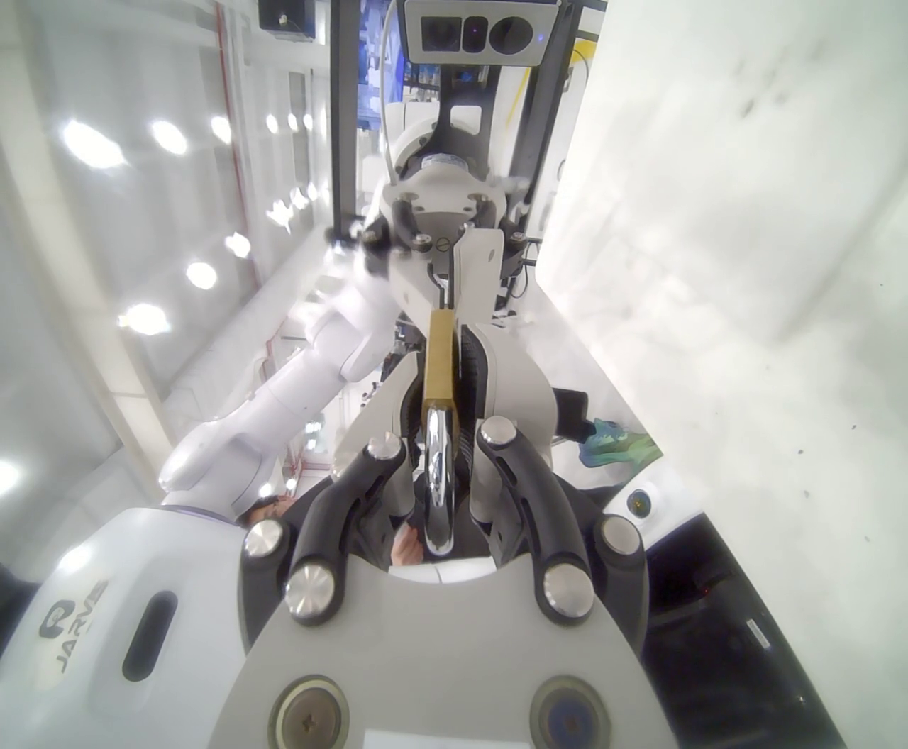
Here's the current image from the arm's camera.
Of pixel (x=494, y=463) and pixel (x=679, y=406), pixel (x=494, y=463) is higher.
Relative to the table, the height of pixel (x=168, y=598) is 0.404 m.
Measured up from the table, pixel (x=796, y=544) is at 0.000 m.
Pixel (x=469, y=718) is 0.198 m above the table.
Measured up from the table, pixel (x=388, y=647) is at 0.210 m.
